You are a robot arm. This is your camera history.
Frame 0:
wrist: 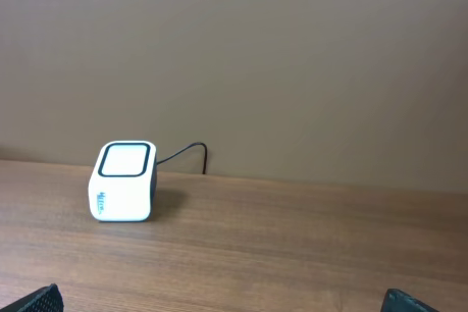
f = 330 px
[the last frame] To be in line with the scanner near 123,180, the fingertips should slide 6in left.
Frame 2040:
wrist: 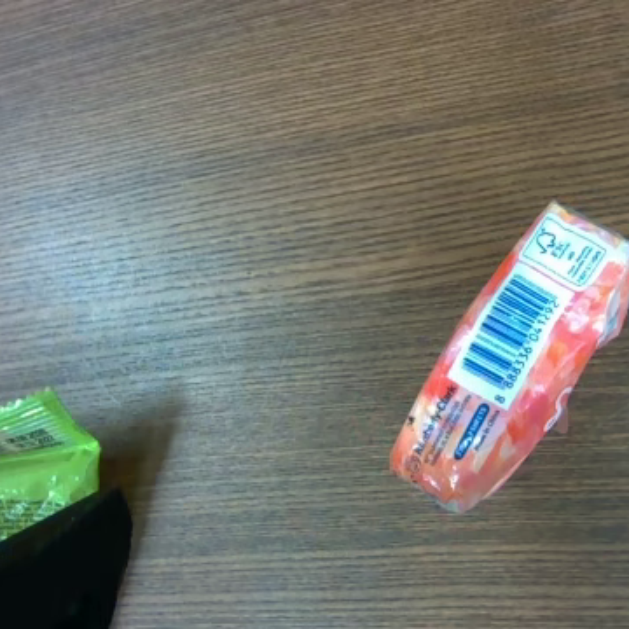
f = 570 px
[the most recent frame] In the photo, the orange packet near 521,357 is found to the right of the gripper.
